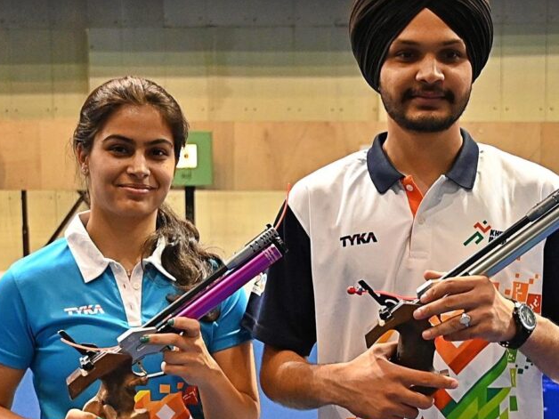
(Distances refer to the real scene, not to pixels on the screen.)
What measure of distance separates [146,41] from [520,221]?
552cm

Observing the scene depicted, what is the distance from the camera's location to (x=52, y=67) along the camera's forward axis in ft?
20.7

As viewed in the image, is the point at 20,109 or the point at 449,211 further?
the point at 20,109

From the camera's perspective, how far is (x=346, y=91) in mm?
6111

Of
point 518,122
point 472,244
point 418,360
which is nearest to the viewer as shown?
point 418,360

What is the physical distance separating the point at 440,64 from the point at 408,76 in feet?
0.18

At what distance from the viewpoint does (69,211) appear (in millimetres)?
6204

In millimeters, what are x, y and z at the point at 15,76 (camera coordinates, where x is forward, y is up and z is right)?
(6328, 1103, -2195)

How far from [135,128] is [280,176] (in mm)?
4038

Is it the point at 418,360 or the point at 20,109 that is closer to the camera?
the point at 418,360

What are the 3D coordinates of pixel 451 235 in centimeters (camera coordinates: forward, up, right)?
(132, -5, 30)

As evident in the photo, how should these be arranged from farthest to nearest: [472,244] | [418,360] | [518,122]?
[518,122] > [472,244] > [418,360]

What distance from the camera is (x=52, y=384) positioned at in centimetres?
137

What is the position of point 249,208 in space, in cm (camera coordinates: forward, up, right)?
(631, 1, -25)

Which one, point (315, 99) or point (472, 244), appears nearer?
point (472, 244)

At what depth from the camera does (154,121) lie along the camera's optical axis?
1.43 metres

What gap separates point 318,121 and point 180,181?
120 centimetres

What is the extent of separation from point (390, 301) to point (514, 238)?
0.20 metres

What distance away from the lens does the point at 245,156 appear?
18.0ft

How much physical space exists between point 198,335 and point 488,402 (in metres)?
0.52

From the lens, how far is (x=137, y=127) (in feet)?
4.65

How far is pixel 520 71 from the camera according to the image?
5928 millimetres

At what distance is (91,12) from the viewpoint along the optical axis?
625 centimetres
